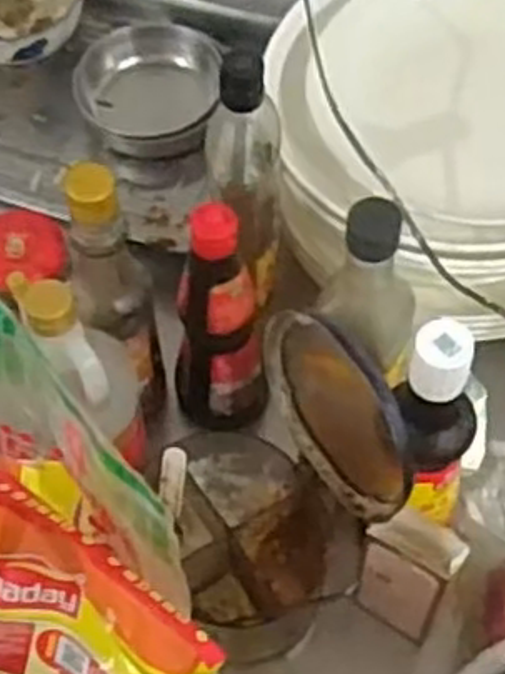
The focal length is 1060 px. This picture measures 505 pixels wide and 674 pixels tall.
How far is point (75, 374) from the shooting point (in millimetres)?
605

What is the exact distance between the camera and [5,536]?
1.793ft

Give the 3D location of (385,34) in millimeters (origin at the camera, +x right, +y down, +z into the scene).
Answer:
(92, -207, 763)

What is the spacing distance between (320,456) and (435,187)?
19.9 cm

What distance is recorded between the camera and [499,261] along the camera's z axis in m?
0.71

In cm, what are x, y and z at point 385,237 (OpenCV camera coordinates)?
(7.2, -5.2, 57.9)

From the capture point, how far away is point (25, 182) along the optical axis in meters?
0.89

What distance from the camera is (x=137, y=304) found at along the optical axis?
2.316 feet

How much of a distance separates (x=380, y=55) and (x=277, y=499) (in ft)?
1.04

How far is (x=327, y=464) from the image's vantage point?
2.229 feet

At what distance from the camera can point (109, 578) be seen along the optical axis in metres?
0.51

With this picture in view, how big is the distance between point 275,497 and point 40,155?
36.5cm

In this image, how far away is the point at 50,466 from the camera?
589mm

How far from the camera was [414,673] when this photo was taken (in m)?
0.73

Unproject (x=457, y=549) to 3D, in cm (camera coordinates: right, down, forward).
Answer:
(12.1, 12.6, 61.7)

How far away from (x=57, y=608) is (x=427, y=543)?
222 mm

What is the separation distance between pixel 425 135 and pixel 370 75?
5.9 cm

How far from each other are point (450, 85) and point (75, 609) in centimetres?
46.1
